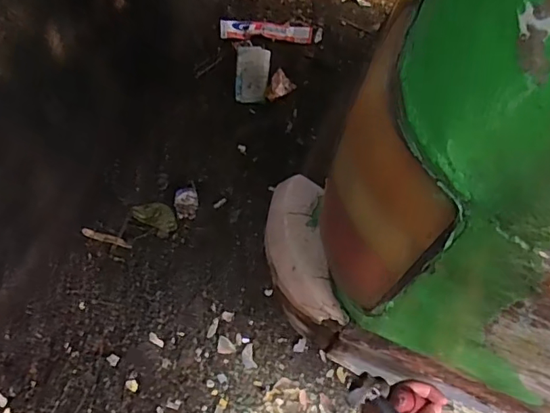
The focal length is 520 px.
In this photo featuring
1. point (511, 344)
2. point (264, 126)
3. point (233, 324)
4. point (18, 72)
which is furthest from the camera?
point (264, 126)

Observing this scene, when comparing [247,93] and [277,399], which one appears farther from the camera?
[247,93]

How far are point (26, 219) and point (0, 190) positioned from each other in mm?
117

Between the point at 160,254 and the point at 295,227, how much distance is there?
88.3 cm

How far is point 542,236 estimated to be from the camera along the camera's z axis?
0.25 m

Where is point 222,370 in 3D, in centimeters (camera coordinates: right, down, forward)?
(-12.7, 39.9, 126.6)

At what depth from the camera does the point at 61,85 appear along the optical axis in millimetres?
1167

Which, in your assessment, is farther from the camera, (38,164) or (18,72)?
(38,164)

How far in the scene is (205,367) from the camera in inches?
50.07

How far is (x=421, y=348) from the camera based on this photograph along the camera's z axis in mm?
529

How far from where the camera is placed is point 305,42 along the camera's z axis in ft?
5.53

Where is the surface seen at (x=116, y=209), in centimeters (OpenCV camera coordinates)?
(-44.5, 0.9, 146.3)

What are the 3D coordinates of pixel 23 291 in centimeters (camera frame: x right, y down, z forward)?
(-61.3, 20.7, 127.3)

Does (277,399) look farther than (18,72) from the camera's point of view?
Yes

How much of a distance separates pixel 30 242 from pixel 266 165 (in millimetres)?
659

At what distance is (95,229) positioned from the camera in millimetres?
1418

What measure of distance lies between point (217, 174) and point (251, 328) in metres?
0.45

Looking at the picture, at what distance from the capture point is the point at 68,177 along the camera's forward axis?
1.30 metres

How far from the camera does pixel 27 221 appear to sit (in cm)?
122.3

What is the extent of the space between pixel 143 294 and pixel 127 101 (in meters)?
0.53

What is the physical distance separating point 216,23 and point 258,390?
1.11m

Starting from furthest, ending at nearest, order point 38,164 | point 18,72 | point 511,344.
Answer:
point 38,164 → point 18,72 → point 511,344

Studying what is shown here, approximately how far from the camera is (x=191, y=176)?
147.8 centimetres
